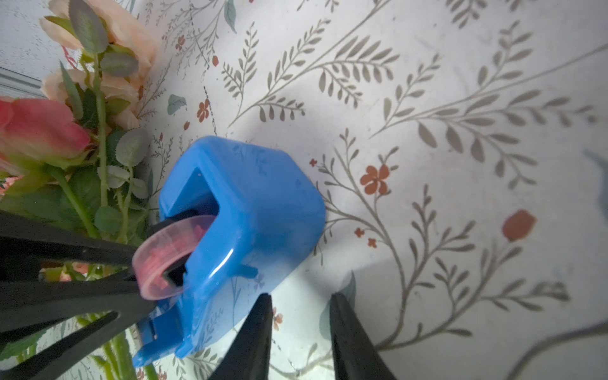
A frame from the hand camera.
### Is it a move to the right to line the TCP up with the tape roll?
No.

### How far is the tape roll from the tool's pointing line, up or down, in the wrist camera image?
Go 3.3 centimeters up.

